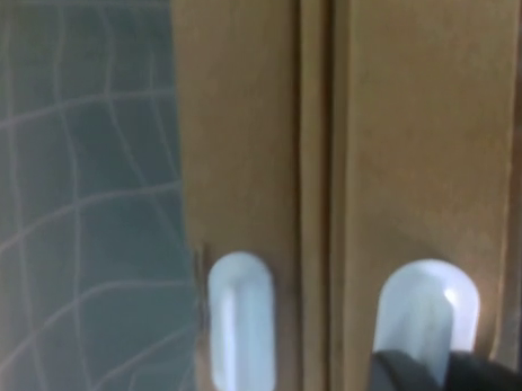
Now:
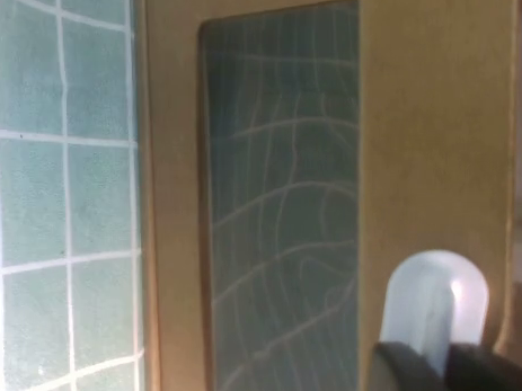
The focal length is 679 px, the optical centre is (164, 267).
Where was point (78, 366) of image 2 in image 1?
out of view
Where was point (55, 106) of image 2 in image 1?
out of view
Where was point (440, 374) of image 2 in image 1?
on the gripper
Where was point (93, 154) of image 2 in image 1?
out of view
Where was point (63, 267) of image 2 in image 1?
out of view
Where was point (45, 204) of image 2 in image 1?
out of view
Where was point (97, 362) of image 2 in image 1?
out of view
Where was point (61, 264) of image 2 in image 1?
out of view
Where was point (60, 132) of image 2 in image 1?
out of view
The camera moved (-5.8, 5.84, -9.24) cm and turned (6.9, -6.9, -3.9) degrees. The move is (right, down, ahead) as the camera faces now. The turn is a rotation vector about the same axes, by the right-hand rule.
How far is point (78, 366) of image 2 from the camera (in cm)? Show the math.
In image 1: out of view, so can't triangulate
Depth ≈ 27.9 cm
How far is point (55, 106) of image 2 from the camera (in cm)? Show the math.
In image 1: out of view, so can't triangulate
Depth ≈ 26.5 cm
